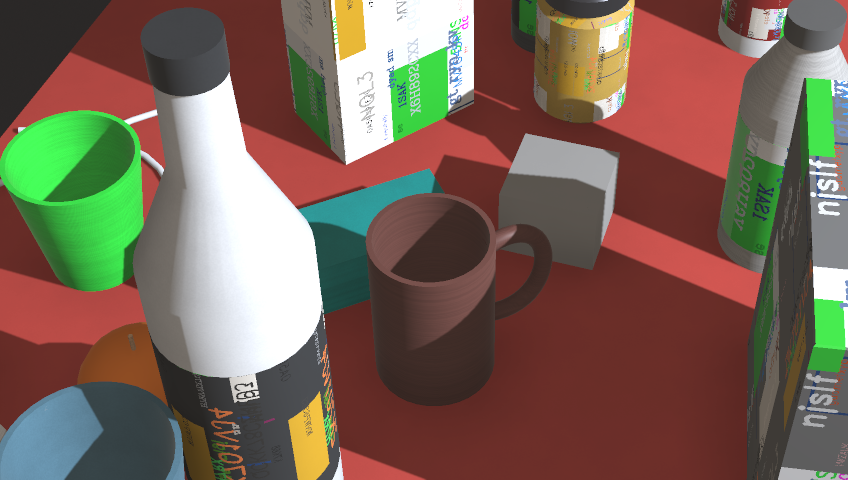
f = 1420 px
<question>Find the real distance, not the image one, between the block located at x=561, y=197 and the cup located at x=76, y=171. Report lengths in cm. Number only.</question>
<answer>28.5</answer>
<question>Depth comparison between the point at x=112, y=323 and the bottle located at x=229, y=279: which is farther?</question>
<answer>point at x=112, y=323</answer>
<question>Next, the distance between the mug located at x=443, y=318 and the bottle located at x=229, y=279. Report lengths in cm. Number only.</question>
<answer>17.8</answer>
<question>camera to the block located at x=561, y=197 distance pls
Report lengths in cm. Number only.</question>
<answer>80.9</answer>
<question>What is the Euclidean distance between the point at x=1, y=474 and the point at x=112, y=323 in cm? Number only.</question>
<answer>20.7</answer>
<question>Tell me by how much the cup located at x=76, y=171 is farther from the camera than the point at x=339, y=465. Report lengths in cm. Number only.</question>
<answer>14.0</answer>
<question>How far off is the mug located at x=443, y=318 from whoever took this picture in cm? Number only.</question>
<answer>71.4</answer>
